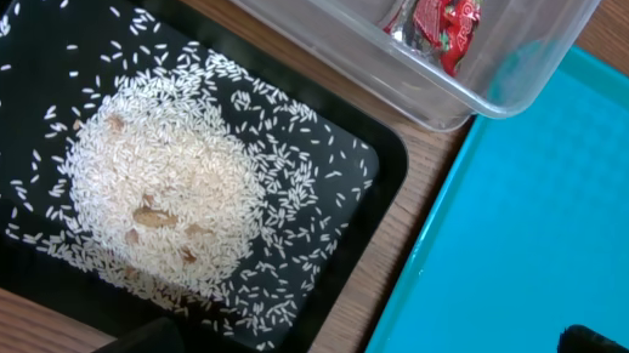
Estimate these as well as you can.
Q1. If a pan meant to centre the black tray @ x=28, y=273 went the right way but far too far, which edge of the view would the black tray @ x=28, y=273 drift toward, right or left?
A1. Right.

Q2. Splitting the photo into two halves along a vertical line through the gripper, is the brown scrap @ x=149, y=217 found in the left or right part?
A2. Left.

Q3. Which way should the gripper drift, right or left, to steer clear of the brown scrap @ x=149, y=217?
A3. Right.

